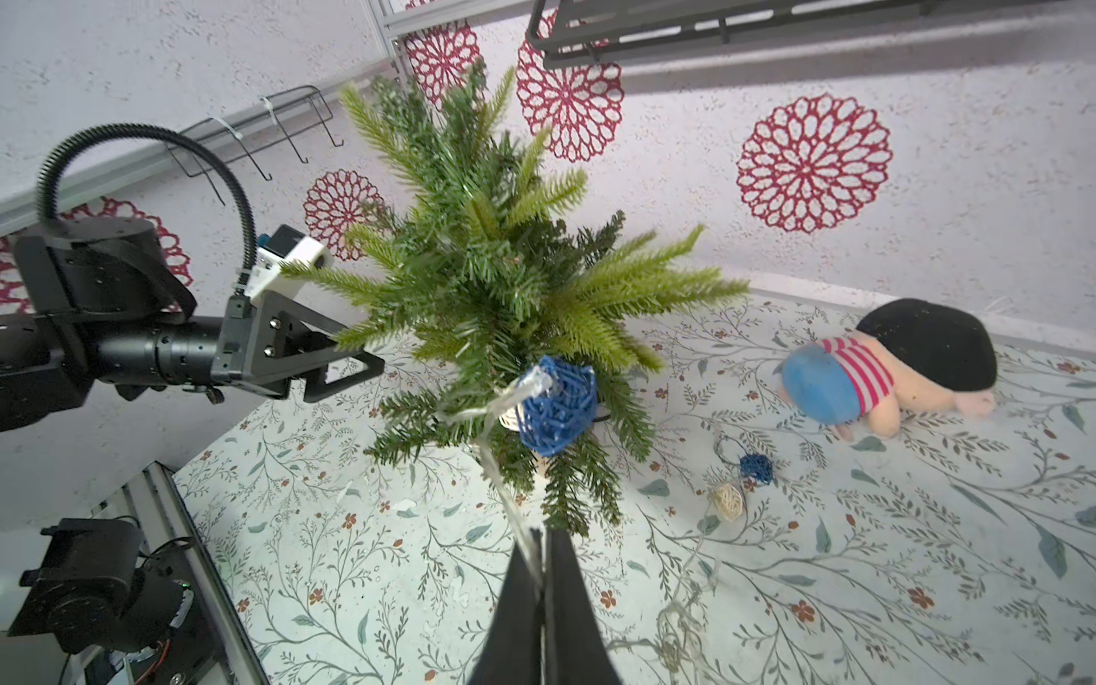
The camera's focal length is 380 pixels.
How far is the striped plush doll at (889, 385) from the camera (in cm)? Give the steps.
True size ≈ 11.7 cm
Endpoints: (873, 311), (899, 428)
Size in pixels = √((899 − 873)² + (428 − 311)²) = 120 px
Distance = focal length × true size ÷ size in pixels = 380 × 11.7 ÷ 120 = 37.0 cm
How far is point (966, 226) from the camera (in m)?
0.446
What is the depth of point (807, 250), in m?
0.566
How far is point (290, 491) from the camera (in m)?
0.538
